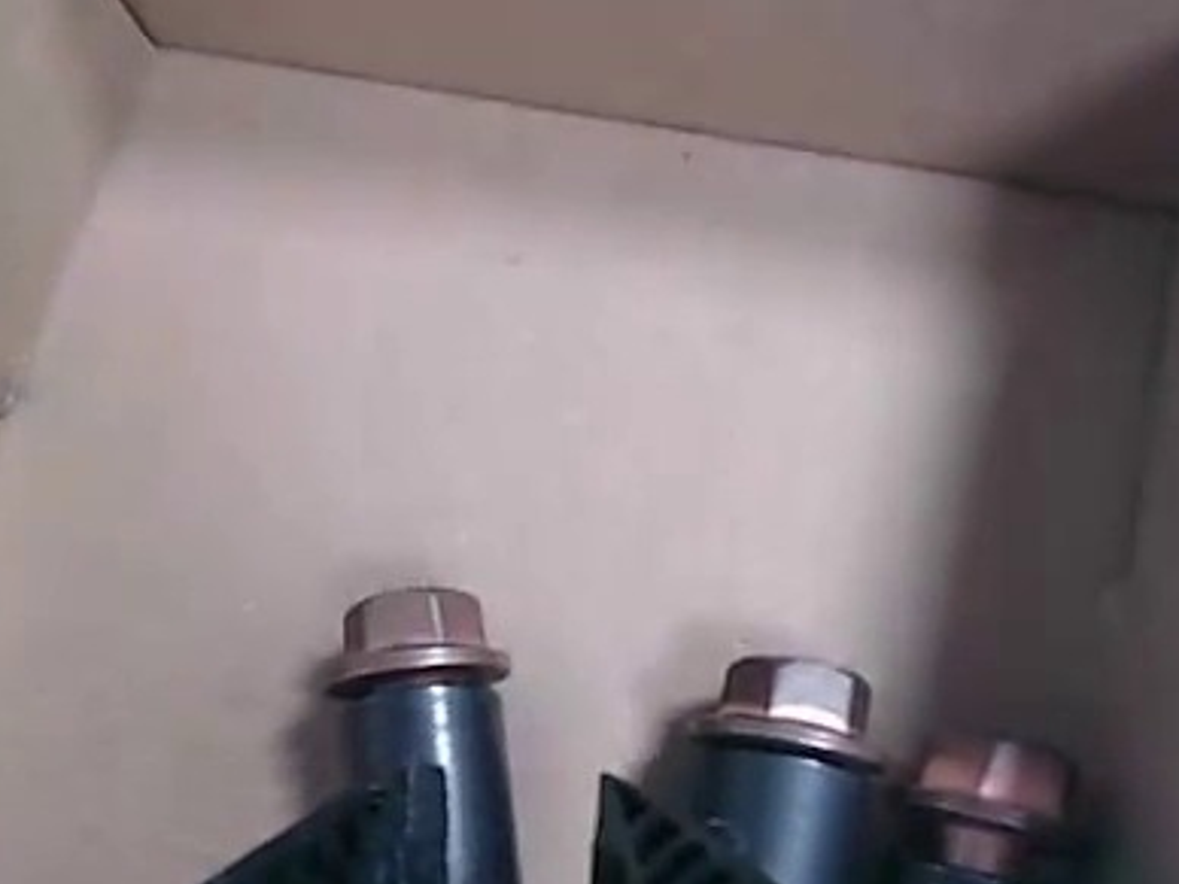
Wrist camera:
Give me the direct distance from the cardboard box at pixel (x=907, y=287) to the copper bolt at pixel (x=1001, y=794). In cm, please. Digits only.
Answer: 6.8
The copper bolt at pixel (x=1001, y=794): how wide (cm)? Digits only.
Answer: 1.4
